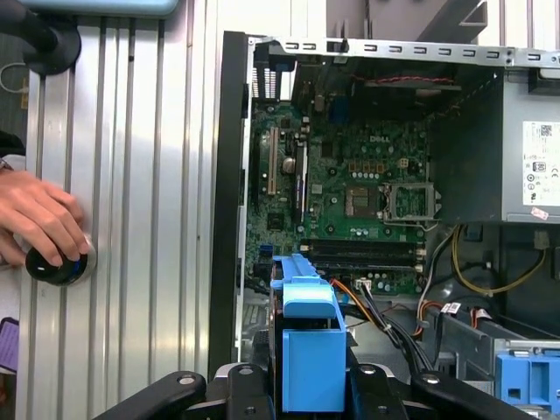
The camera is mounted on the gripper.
closest between the surface at x=471, y=344 and the surface at x=118, y=198: surface at x=471, y=344
